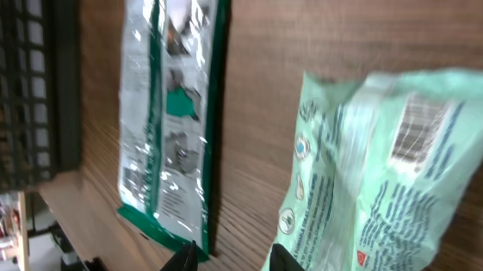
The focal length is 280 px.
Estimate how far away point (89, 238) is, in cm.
46.5
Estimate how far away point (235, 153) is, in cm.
20.4
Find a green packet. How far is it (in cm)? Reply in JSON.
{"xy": [173, 29], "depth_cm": 21.9}
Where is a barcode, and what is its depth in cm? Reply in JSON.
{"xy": [424, 114], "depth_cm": 10.4}
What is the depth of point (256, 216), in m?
0.196
